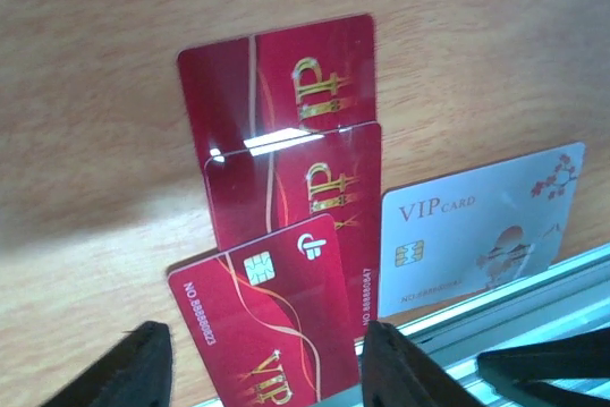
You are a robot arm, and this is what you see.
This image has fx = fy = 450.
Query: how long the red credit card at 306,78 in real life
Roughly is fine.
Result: 5cm.
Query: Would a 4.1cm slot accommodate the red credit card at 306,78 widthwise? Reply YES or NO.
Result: YES.
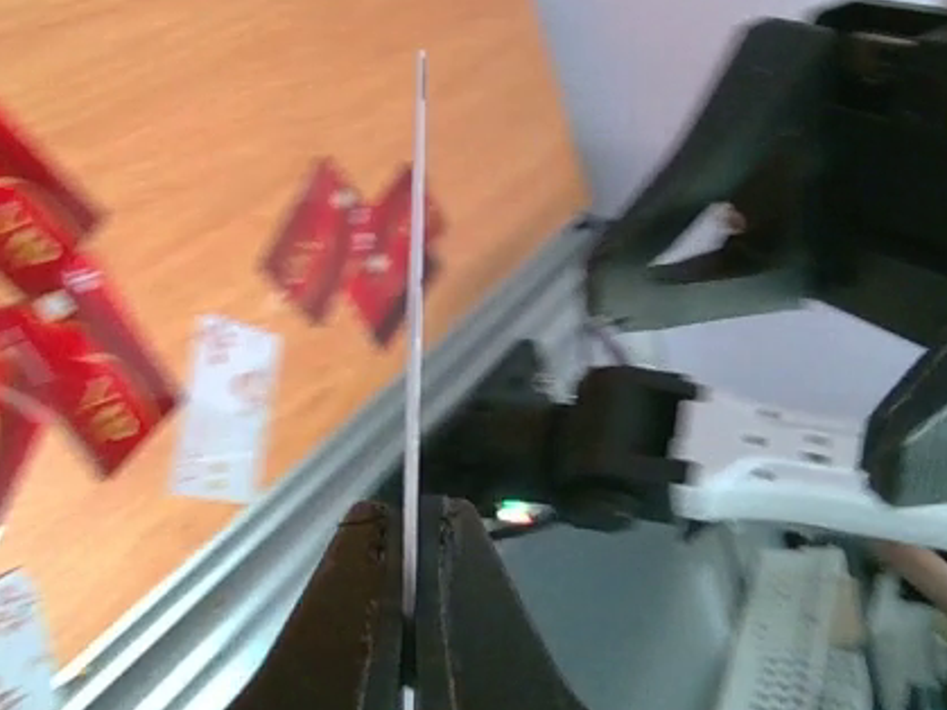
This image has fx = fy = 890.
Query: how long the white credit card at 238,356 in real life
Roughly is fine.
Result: 8cm.
